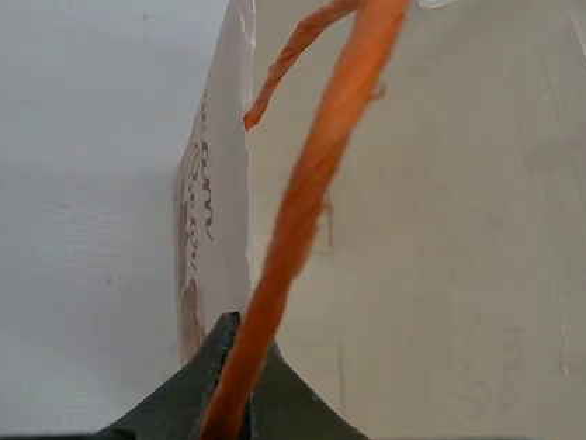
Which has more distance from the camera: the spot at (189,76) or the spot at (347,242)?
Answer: the spot at (189,76)
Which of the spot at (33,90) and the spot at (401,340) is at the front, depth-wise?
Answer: the spot at (401,340)
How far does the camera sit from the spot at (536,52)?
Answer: about 21.0 cm
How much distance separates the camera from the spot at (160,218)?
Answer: about 39.5 cm
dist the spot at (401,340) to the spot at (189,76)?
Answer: about 25.2 cm
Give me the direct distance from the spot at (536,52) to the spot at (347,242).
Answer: about 18.0 cm
